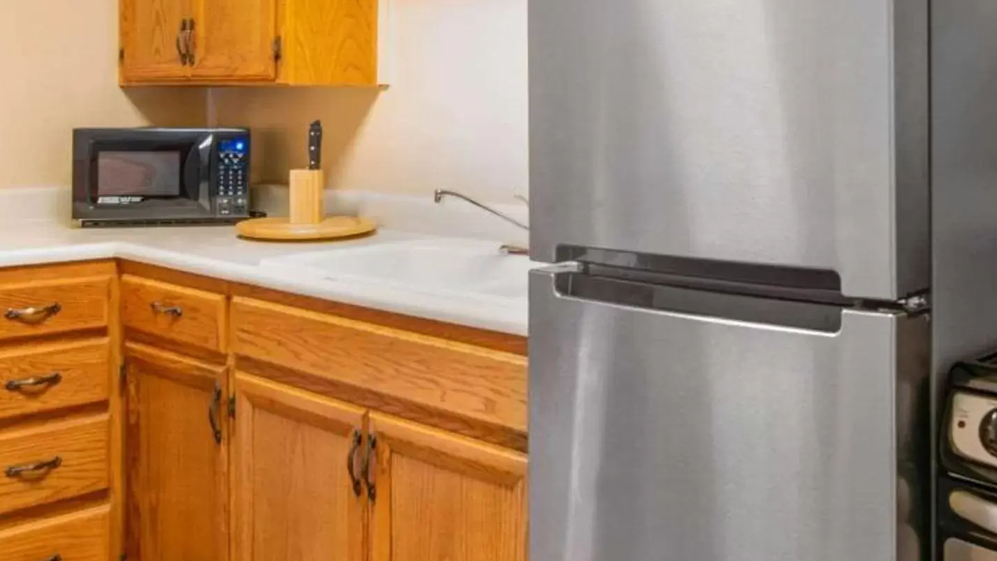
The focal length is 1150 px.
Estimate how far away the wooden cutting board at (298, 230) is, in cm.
282.0
